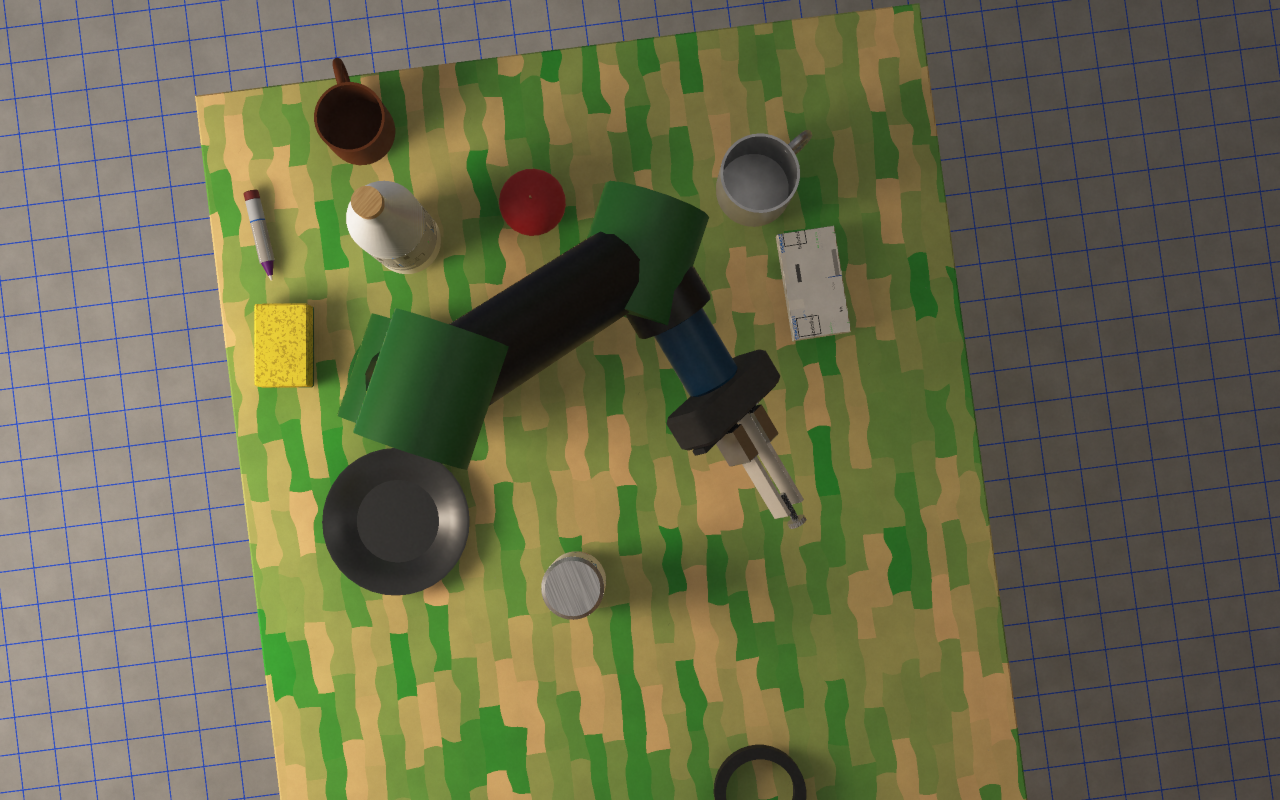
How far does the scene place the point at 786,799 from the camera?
1989mm

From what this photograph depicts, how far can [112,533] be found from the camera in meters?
2.663

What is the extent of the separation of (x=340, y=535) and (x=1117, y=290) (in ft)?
4.235

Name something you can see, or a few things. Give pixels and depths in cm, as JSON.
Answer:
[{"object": "sponge", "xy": [284, 346], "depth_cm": 196.8}, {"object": "mug", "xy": [759, 178], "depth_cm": 200.9}]

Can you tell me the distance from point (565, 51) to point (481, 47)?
701 millimetres

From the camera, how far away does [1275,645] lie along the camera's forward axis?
104.65 inches

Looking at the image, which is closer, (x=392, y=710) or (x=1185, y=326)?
(x=392, y=710)

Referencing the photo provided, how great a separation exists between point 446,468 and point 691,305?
412 mm

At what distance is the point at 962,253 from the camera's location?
267.8 centimetres

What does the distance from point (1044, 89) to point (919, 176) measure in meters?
0.765

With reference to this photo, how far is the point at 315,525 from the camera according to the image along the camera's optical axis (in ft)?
6.560

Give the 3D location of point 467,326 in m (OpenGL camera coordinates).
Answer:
(-0.152, 0.065, -1.576)

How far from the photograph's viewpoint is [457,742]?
199.1cm

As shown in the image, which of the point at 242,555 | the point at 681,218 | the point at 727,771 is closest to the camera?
the point at 681,218

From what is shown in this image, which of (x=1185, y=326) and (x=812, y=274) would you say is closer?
(x=812, y=274)

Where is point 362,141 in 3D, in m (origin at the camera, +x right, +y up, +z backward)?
(-0.311, 0.290, -2.010)

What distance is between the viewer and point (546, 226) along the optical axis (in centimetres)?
196.2

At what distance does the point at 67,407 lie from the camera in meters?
2.669
